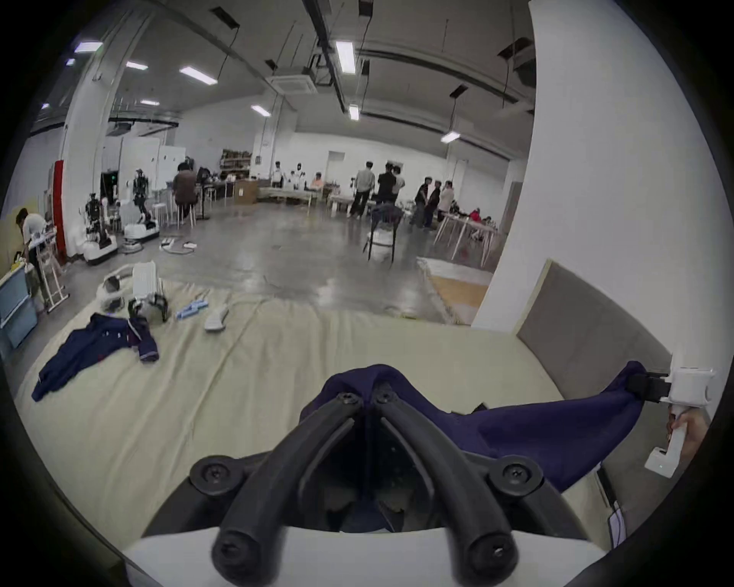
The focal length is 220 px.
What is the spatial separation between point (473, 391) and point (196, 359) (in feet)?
2.490

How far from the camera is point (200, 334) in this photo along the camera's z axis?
51.0cm

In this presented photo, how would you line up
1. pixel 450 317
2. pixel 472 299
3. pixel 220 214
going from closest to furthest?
pixel 450 317, pixel 472 299, pixel 220 214

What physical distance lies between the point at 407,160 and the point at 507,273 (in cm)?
636.0

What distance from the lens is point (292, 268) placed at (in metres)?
2.275

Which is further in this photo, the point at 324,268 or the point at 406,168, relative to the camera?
the point at 406,168

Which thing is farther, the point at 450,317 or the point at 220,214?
the point at 220,214

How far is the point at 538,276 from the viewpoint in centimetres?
81.6

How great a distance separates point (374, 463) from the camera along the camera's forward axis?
0.082m

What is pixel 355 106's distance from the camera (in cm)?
502.1

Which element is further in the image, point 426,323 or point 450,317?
point 450,317

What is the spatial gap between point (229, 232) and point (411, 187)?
17.615ft

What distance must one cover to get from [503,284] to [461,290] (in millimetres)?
1348

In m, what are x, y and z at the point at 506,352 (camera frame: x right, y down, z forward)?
(0.543, 0.226, 0.719)

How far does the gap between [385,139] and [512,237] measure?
651.0cm

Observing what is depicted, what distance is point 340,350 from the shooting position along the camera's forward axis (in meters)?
0.600

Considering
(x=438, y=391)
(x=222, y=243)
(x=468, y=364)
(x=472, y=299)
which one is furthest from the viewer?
(x=222, y=243)

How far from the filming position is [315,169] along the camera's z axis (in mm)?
6044

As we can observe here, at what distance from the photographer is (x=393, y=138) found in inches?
223.53

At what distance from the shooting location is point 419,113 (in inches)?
204.43

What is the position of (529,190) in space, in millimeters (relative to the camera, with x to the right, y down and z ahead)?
(903, -581, 896)

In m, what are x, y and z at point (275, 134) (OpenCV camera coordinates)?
(-3.023, -5.265, 5.471)

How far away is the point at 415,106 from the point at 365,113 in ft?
5.258
